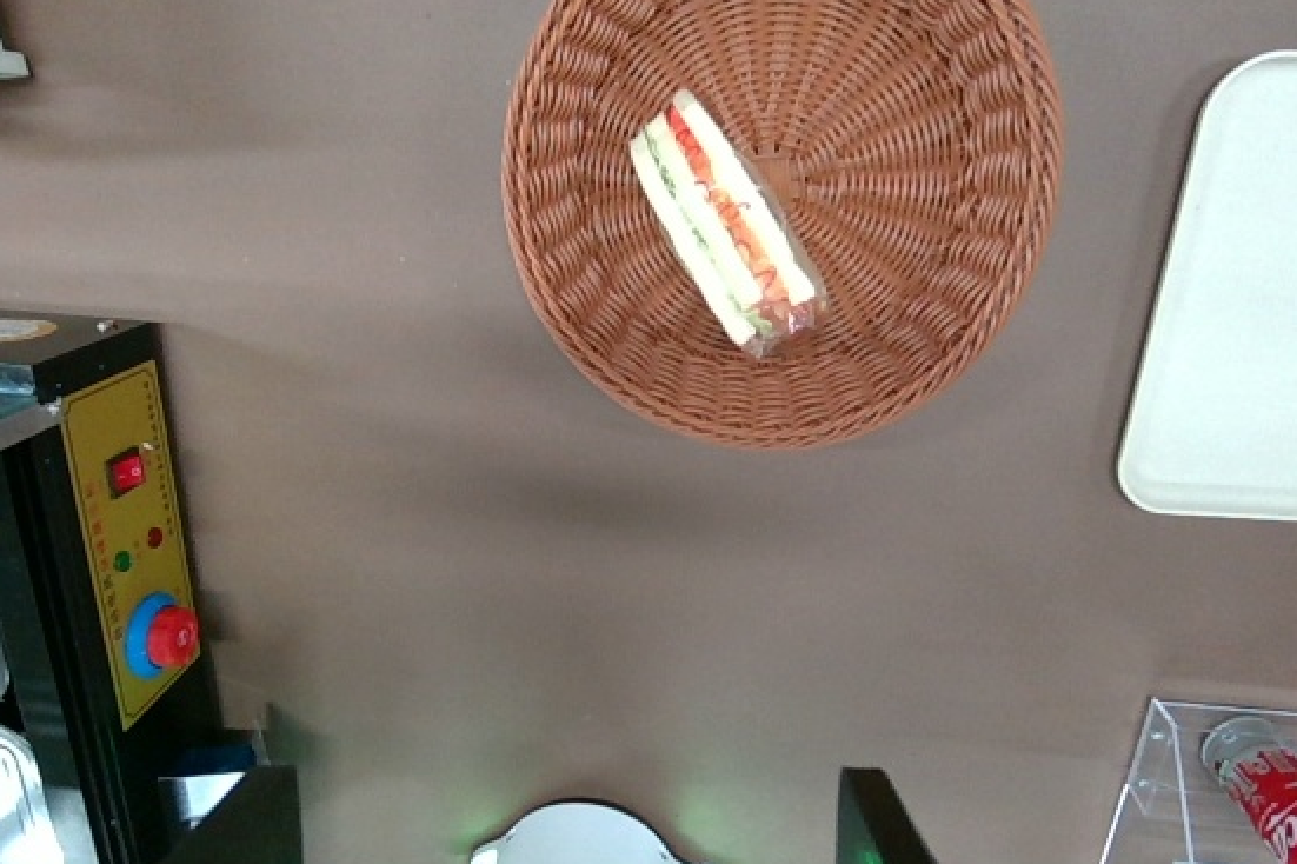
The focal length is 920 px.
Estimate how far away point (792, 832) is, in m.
0.717
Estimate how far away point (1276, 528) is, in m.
0.582
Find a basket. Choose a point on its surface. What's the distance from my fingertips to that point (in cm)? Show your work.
Where the fingertips would meet: at (576, 780), depth ≈ 16.3 cm
Basket: at (923, 267), depth ≈ 53.1 cm
Ahead = object depth - fingertip depth = 53.1 - 16.3 = 36.8 cm
Right of the fingertips ≈ 17.5 cm
Down from the fingertips ≈ -18.1 cm
Straight-line distance = sqrt(ahead^2 + right^2 + down^2) = sqrt(36.8^2 + 17.5^2 + (-18.1)^2) = 44.6 cm
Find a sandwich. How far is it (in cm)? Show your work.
Location: (726, 222)
Edges: (674, 253), (766, 195)
Size in the image = sqrt((766 - 674)^2 + (253 - 195)^2) = 109 px
True size ≈ 5.4 cm
Distance from the camera = focal length * true size / size in the image = 920 * 5.4 / 109 = 45.6 cm
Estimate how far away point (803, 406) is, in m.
0.546
